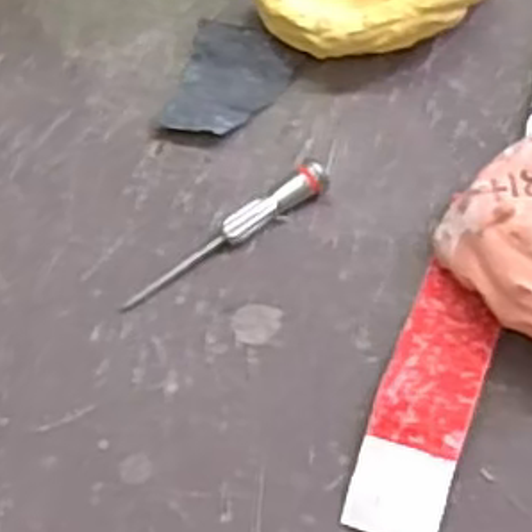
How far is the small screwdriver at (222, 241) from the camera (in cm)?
26.2
